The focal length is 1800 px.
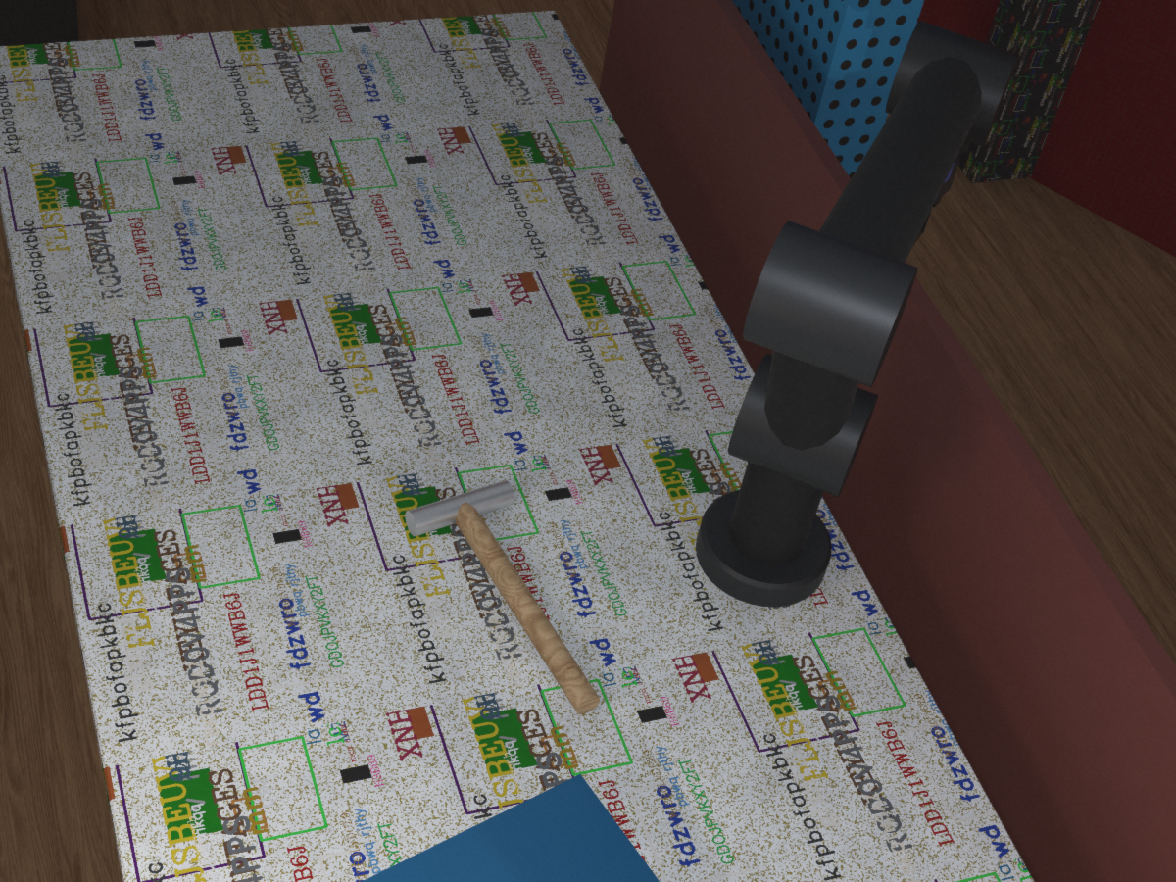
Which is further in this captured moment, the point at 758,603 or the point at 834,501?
the point at 834,501

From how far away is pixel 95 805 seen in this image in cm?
241.9

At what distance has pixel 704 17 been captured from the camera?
224.9cm

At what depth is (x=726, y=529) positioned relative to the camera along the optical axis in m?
1.809

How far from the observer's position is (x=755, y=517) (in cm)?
174.9

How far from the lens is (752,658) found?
174.4 cm

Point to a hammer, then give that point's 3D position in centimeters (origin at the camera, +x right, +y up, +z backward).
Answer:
[507, 580], at (-7.8, -13.5, -173.7)

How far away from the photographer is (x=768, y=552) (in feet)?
5.812

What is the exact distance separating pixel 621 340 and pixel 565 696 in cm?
50.4

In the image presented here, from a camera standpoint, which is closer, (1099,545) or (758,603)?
(758,603)

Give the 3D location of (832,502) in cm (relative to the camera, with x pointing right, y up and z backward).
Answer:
(28.5, -7.1, -209.8)

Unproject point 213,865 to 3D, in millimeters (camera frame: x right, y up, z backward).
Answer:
(-314, -356, -1508)

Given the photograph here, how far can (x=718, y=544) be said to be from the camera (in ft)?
5.884

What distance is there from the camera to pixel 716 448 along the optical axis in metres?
1.937

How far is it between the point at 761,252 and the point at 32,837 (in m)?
1.221

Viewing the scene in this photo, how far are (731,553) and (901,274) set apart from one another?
0.452m

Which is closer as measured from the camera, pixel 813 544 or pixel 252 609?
pixel 252 609

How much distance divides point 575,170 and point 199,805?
100.6 cm
